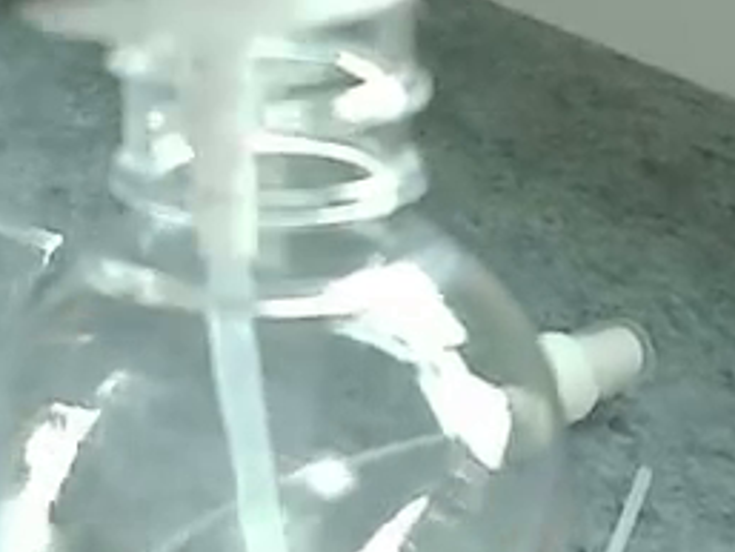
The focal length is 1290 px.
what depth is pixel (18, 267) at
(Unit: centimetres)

About 31.4 cm from the camera.

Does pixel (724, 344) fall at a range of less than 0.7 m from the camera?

yes

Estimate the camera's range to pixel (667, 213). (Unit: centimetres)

Estimated at 39.6 cm.

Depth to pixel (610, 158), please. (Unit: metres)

Maybe 0.415 m.

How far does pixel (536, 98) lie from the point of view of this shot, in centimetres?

43.7 cm or so.

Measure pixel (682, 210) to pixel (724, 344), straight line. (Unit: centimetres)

Estimated: 6.3 cm.

